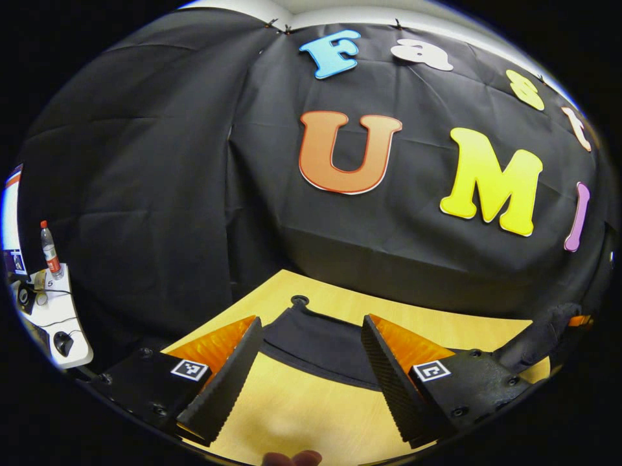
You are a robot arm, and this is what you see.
Is pixel (227, 149) nearer the camera than pixel (229, 305), or is it the reverse? Answer in a sentence.

The nearer one is pixel (227, 149).

Camera-to-pixel (242, 162) range? Tell me briefly.

67.2 cm, roughly.

Pixel (382, 178) or pixel (219, 351), which one's closer? Answer in a sentence.

It looks like pixel (219, 351) is nearer.

Work out how far pixel (382, 178) is from pixel (242, 162). Answer in a sentence.

They're about 47.6 cm apart.

Can you estimate how far pixel (227, 149) is from pixel (214, 279)? Answer in a sentence.

I'd say 57.7 cm.

Pixel (214, 279) is how far from the camera? Tell me briefly.

Estimated at 75.5 cm.

Kindly provide the distance between pixel (219, 351) and pixel (337, 358). Answer in a sentence.

I'd say 39.6 cm.

